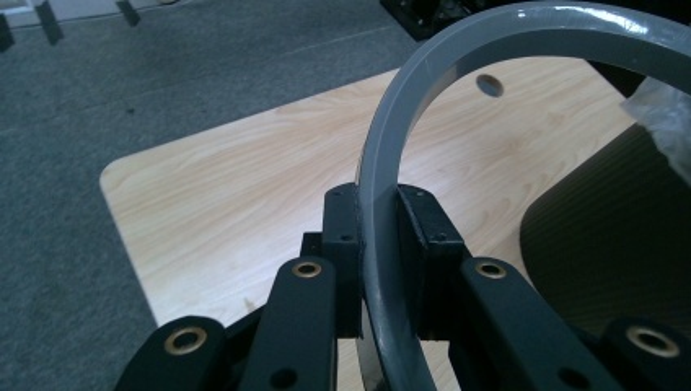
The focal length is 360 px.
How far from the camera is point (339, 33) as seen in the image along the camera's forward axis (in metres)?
1.54

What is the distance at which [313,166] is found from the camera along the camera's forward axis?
16.69 inches

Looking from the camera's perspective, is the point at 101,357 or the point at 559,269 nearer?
the point at 559,269

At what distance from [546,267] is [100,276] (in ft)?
3.29

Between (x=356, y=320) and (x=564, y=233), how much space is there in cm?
37.1

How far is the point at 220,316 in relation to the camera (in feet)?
1.07

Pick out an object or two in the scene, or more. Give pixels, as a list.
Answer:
- ring (383, 202)

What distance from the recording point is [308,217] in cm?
39.2

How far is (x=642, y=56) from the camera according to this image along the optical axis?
161 millimetres

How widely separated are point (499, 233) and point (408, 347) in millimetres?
397

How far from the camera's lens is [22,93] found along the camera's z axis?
3.547ft

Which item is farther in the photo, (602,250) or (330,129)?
(330,129)

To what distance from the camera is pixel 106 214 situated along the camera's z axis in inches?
38.37

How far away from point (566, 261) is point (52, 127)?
1.33 metres

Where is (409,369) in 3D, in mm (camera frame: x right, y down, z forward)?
(15, 39, 80)

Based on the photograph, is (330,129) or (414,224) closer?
(414,224)

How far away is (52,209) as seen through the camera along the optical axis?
0.95 metres

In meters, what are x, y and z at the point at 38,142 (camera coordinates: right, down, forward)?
(-0.897, -0.155, 1.025)
